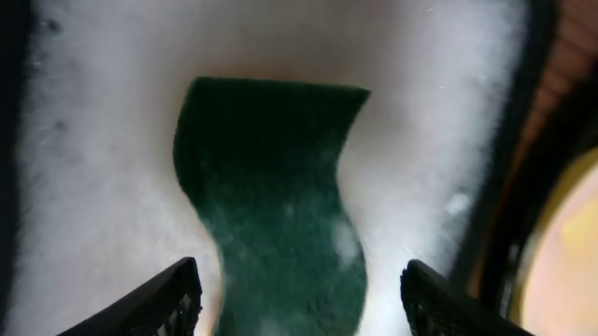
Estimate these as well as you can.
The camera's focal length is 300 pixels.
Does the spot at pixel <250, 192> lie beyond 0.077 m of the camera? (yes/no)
yes
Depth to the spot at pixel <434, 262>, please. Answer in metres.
0.14
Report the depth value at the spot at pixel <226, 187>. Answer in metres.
0.11
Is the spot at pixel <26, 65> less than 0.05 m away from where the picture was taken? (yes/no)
no
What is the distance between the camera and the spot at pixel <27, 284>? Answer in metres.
0.11
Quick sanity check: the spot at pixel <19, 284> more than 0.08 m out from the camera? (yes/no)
yes
